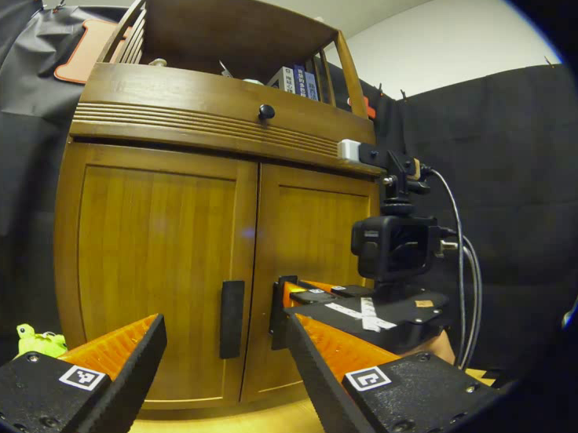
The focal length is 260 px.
Between pixel [199, 16] and pixel [121, 63], the object deeper in the scene is pixel [199, 16].
Seen from the camera, pixel [47, 143] lies at a depth of 15.1 inches.
The camera is separated from pixel [111, 145] by 9.5 inches.
The estimated depth of pixel [277, 268] from the camera is 14.4 inches.
